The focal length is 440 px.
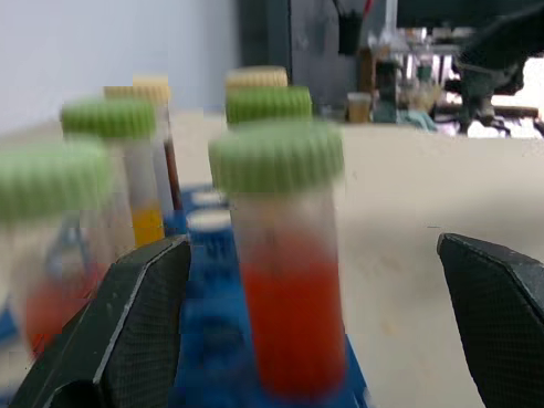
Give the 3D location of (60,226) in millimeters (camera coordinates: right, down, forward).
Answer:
(-56, 6, 115)

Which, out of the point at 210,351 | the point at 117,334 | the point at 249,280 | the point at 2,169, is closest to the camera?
the point at 117,334

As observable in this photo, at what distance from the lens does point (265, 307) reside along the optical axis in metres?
0.12

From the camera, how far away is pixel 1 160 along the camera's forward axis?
0.10 meters

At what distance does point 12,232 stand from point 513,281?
11.1 cm

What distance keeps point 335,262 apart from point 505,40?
0.604 feet

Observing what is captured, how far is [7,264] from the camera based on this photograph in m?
0.11

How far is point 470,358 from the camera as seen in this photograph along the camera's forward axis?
0.09 meters

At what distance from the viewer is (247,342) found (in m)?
0.15

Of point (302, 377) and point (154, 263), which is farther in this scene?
point (302, 377)

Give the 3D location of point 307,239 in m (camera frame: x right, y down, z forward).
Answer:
(0.009, 0.009, 0.113)

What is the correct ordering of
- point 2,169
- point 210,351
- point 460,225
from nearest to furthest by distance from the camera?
point 2,169
point 210,351
point 460,225

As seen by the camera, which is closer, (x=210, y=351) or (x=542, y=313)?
(x=542, y=313)

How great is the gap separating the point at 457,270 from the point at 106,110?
136 millimetres

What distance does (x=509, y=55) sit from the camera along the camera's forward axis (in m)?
0.24

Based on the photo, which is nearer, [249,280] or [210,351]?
[249,280]

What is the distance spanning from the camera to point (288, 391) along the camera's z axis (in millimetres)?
128

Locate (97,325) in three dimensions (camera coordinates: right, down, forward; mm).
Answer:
(-25, 18, 63)

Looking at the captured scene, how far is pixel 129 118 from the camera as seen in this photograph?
0.17m

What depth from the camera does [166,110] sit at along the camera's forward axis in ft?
0.79

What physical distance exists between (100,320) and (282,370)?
0.07 meters

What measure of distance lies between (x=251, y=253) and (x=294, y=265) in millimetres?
12

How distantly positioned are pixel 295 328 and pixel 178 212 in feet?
0.51
